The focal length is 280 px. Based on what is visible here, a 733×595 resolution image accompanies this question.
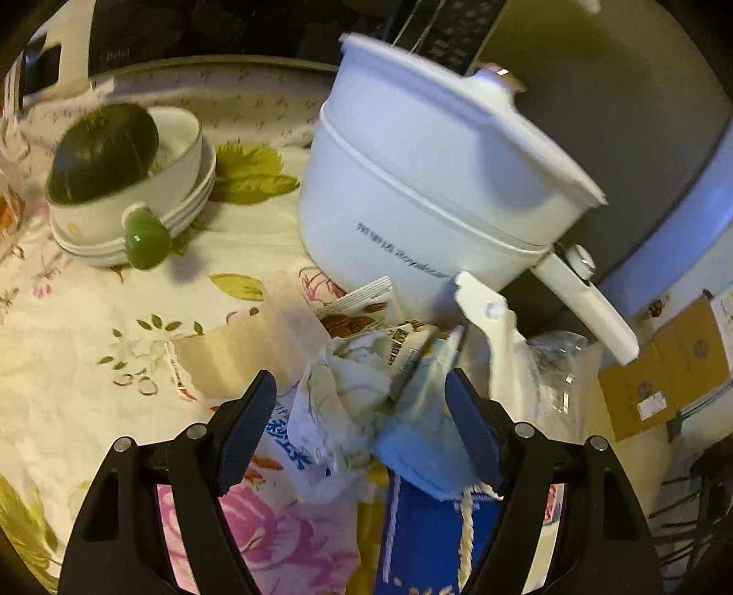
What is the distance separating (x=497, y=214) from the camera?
132 millimetres

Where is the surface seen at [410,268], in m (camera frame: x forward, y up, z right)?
(0.176, 0.021, 0.032)

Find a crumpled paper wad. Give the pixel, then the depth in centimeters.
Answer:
(341, 403), 12.1 centimeters

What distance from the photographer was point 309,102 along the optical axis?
0.291m

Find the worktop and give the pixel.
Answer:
(91, 348)

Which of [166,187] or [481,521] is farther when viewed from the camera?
[166,187]

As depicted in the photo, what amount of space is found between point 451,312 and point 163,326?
0.698ft

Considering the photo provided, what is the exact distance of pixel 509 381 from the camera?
0.145m

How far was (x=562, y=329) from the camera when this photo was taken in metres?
0.337

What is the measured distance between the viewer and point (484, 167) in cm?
11.3

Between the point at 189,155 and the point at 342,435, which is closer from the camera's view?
the point at 342,435

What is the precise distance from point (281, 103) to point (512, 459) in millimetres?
392

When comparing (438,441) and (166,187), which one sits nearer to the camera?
(438,441)

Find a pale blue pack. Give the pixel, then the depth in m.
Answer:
[422, 440], 0.116 m

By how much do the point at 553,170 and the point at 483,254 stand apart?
0.071 meters

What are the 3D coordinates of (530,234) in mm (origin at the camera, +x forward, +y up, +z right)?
(143, 41, 101)

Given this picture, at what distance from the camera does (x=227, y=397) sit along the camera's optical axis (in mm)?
158

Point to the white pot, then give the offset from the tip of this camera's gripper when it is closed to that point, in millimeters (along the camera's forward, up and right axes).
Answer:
[435,183], offset (-1, 95, 38)

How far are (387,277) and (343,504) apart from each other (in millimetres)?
152

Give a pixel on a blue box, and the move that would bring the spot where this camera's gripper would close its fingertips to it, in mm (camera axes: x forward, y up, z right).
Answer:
(426, 540), offset (-26, -89, 34)

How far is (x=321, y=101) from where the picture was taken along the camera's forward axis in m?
0.295

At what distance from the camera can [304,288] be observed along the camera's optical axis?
0.225 meters
